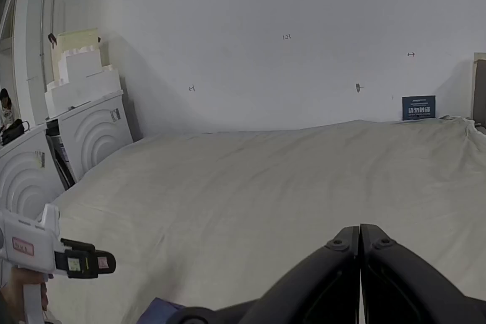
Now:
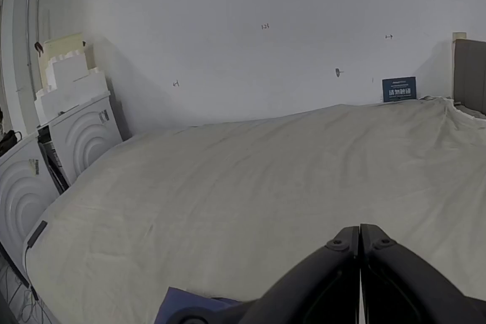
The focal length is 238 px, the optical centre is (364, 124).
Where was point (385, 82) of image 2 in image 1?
[405, 100]
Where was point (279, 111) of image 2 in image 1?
[296, 123]
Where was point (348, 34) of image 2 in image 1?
[370, 50]
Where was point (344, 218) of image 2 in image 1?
hidden
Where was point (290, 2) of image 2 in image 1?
[313, 14]
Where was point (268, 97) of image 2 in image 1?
[286, 108]
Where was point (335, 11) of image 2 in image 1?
[358, 26]
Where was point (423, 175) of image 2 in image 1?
[448, 199]
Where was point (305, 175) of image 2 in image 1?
[327, 194]
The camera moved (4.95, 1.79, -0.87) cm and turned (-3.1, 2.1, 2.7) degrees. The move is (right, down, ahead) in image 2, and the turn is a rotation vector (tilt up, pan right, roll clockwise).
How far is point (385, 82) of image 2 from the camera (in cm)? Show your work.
In image 1: (405, 100)
Lens distortion: small
With the camera's turn undone = (405, 100) rotated by (3.1, -2.1, -2.7) degrees = (395, 85)
Disparity in x = 395 - 385 = 10 px
Pixels from centre = 395 - 364 = 31 px
Depth = (focal length * move right - pixels from centre * move ahead) / disparity = (238 * 4.95 - 31 * (-0.87)) / 10 = (1178.1 - (-26.97)) / 10 = 1205.07 / 10 = 120.5 cm
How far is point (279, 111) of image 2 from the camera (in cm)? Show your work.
In image 1: (296, 123)
Lens distortion: small
With the camera's turn undone = (296, 123) rotated by (3.1, -2.1, -2.7) degrees = (286, 113)
Disparity in x = 286 - 279 = 7 px, too small to triangulate
Depth ≈ 122.6 cm
